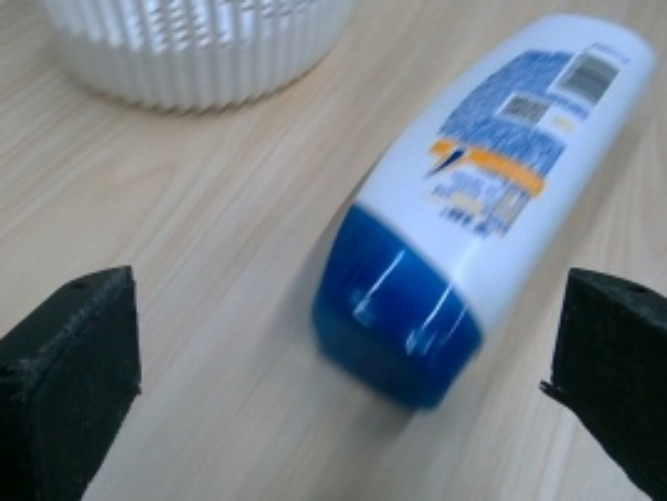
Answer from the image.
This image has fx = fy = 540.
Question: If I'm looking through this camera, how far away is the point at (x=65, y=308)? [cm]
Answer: 7.5 centimetres, roughly.

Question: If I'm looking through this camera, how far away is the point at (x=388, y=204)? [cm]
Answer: 15.4 centimetres, roughly.

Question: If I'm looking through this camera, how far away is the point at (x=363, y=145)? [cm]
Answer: 21.3 centimetres, roughly.

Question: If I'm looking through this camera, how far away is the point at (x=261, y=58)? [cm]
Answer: 20.0 centimetres, roughly.

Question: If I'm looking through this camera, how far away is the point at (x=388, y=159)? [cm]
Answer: 16.6 centimetres, roughly.

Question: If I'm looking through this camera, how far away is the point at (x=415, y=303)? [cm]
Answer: 13.7 centimetres, roughly.

